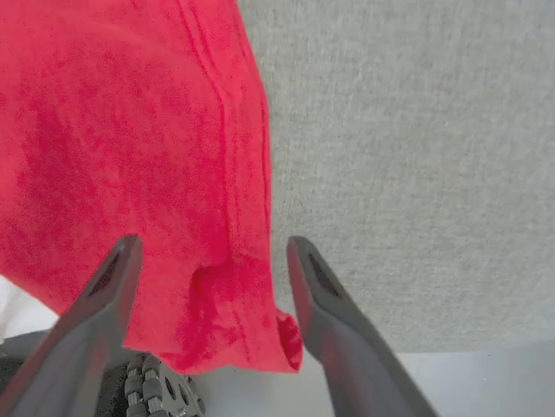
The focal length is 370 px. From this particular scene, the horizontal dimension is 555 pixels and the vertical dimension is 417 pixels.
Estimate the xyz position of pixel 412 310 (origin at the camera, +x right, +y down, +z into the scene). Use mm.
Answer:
(62, 47, 188)

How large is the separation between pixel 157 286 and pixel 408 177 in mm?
114

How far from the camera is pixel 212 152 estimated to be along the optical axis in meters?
0.140

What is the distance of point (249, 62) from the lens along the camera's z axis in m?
0.136

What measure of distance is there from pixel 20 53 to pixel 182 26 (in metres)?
0.057

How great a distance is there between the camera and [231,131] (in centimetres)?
13.8

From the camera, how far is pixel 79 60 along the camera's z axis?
12.0cm

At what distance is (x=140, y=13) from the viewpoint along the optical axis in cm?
12.1

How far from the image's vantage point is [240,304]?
148 millimetres

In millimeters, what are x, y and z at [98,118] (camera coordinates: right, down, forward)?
(-65, -33, 127)

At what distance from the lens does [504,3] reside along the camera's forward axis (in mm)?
162

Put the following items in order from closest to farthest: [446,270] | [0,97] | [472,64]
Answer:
[0,97], [472,64], [446,270]

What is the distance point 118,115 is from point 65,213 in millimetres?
42

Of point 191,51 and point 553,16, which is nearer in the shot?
point 191,51

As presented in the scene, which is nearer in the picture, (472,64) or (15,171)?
(15,171)

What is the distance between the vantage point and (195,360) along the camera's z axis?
0.491ft

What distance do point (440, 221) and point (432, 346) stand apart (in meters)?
0.065

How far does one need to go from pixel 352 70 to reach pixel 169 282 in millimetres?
110

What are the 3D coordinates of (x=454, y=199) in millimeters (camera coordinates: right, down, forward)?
(76, -4, 176)

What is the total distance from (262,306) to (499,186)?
0.386 ft

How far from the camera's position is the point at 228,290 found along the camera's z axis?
0.487 ft

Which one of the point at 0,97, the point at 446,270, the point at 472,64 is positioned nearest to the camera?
the point at 0,97
